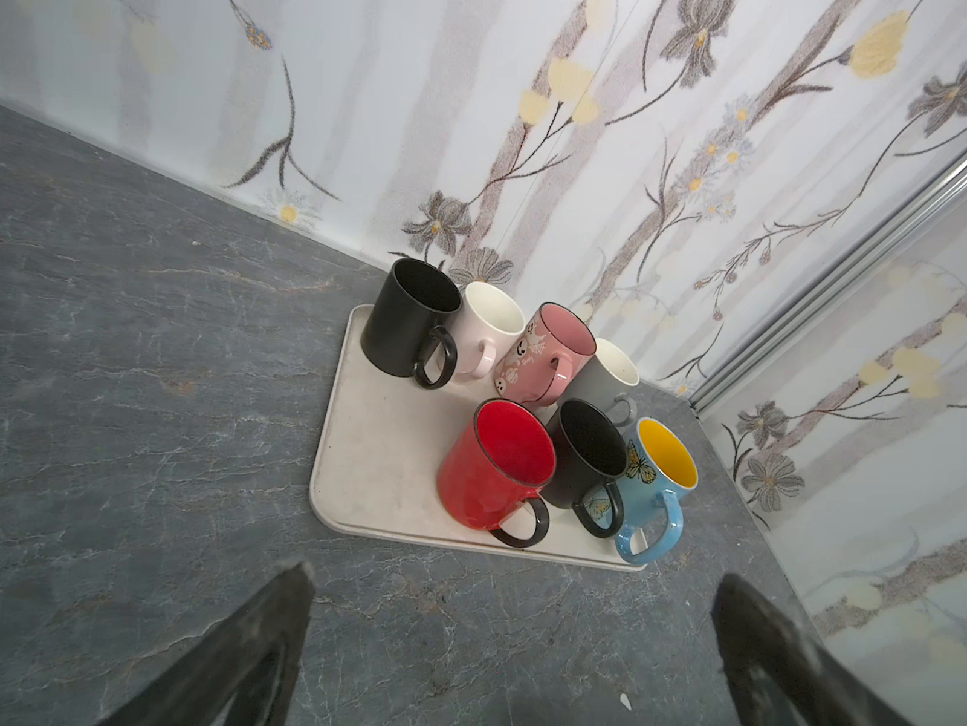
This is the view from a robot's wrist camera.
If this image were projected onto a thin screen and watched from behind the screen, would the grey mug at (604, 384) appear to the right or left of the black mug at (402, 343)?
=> Left
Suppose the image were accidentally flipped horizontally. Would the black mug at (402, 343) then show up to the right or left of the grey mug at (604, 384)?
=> Right
